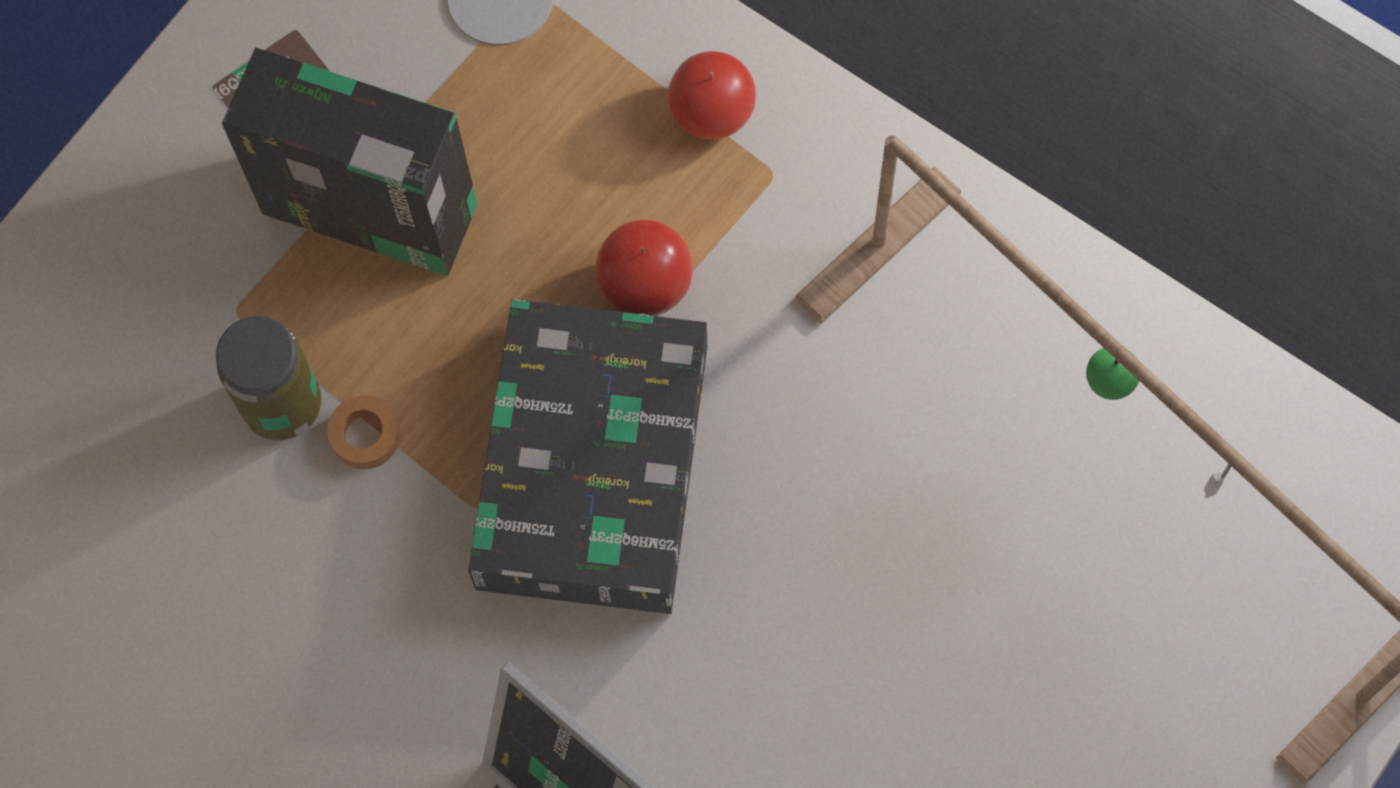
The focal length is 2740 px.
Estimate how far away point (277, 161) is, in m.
2.10
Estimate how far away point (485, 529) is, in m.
2.09
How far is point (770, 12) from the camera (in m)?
2.76
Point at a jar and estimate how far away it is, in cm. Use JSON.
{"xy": [268, 378], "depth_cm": 206.0}
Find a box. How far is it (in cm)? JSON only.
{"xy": [352, 160], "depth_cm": 204.7}
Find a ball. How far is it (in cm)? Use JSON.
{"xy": [1109, 377], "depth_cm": 198.3}
